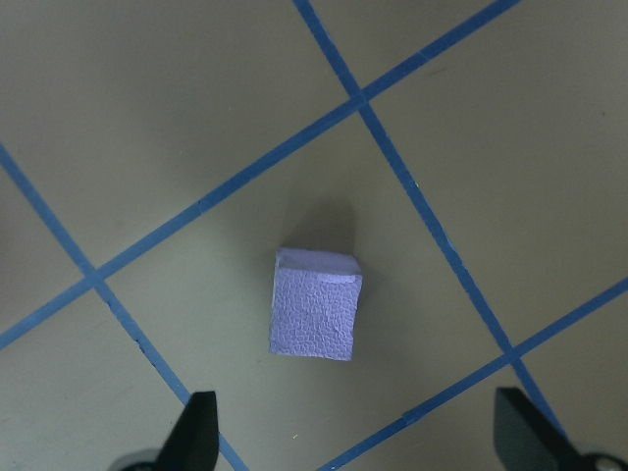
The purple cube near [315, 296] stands 0.066 m high.
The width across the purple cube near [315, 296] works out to 0.053 m.
